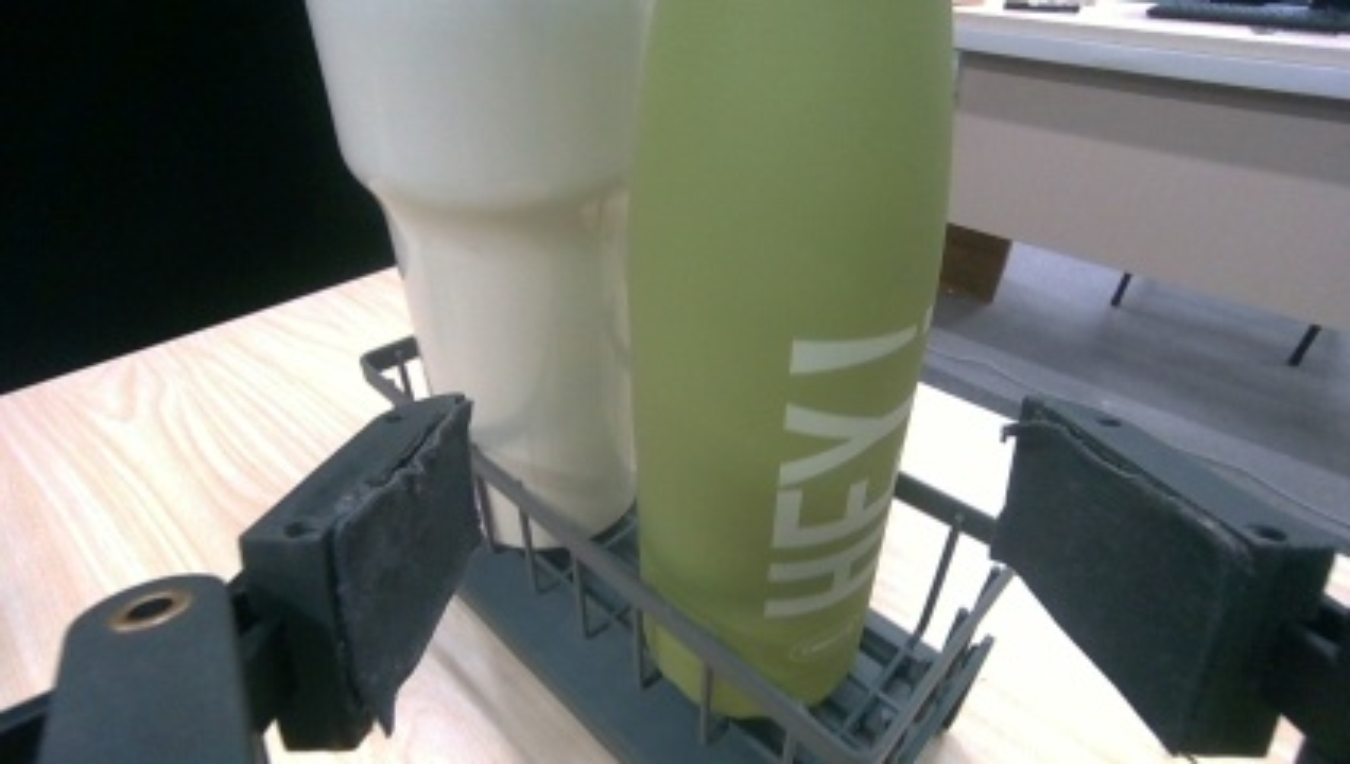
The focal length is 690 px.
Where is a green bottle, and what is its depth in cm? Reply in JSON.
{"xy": [794, 116], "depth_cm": 11.4}
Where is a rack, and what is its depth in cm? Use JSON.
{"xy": [603, 679], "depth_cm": 25.2}
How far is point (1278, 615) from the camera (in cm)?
6.4
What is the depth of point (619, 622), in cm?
26.7
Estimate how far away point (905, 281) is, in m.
0.132
